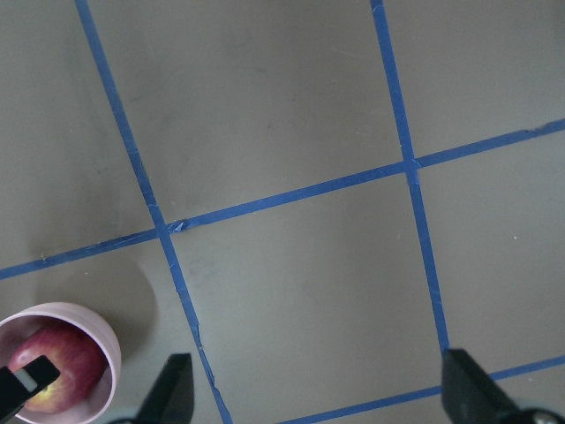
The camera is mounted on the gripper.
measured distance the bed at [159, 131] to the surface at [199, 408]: no bed in view
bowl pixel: [89, 330]
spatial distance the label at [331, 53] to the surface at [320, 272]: not visible
